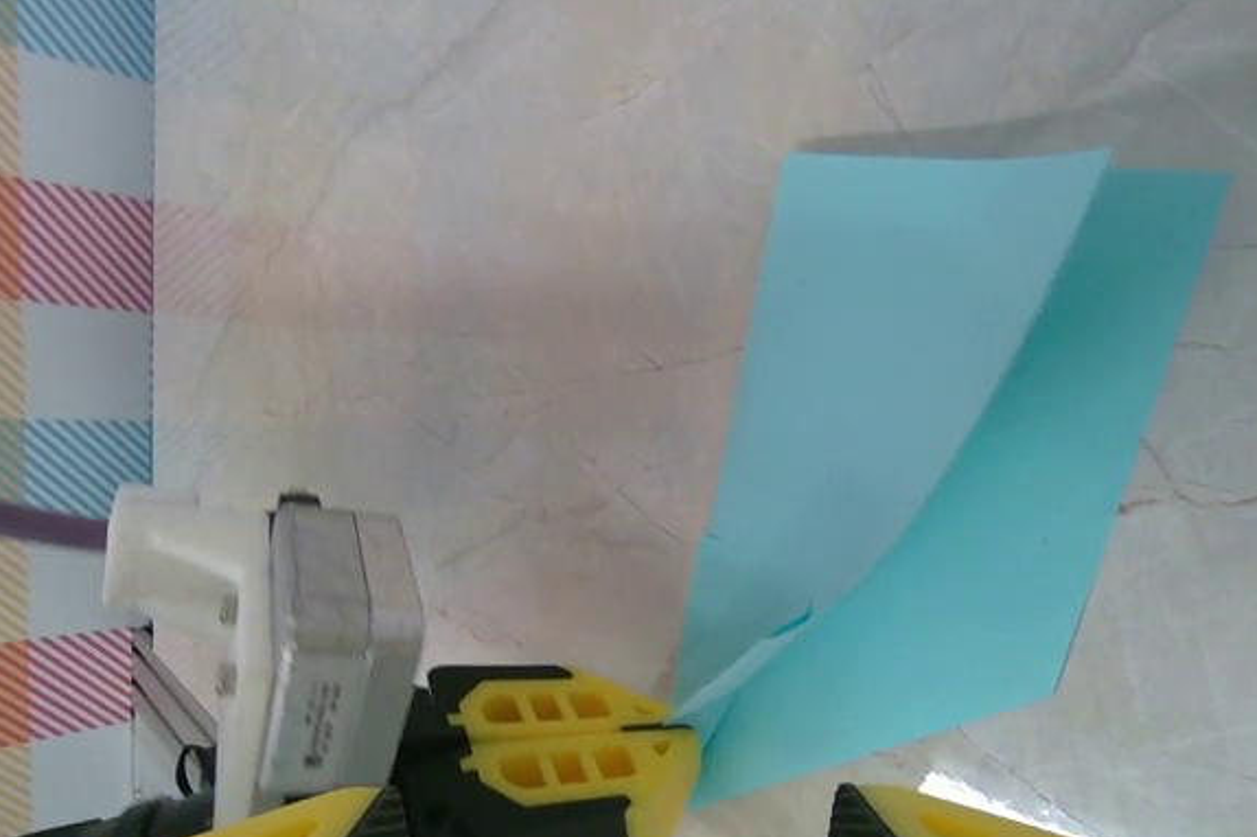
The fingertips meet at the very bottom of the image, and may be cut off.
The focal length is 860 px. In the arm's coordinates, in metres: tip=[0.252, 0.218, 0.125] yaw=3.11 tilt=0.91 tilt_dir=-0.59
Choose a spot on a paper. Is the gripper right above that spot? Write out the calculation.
Paper: at (951, 632)
Where the gripper would land: (1048, 668)
Error right in the picture ~ -0.020 m
Error up in the picture ~ 0.005 m
Picture right, in the arm's axes = (cos(yaw), sin(yaw)) = (cos(3.11), sin(3.11)) = (-1.000, 0.032)
Picture up, in the arm's axes = (-sin(yaw), cos(yaw)) = (-0.032, -1.000)
Move = error right * picture right + error up * picture up = -0.020 * (-1.000, 0.032) + 0.005 * (-0.032, -1.000) = (0.020, -0.006) m
Target = tip + move = (0.252, 0.218) + (0.020, -0.006) = (0.272, 0.212) m
Length of the move = sqrt(0.020**2 + (-0.006)**2) = 0.021 m
Lined up (within 0.02 m)? 0.021 >= 0.02, so no
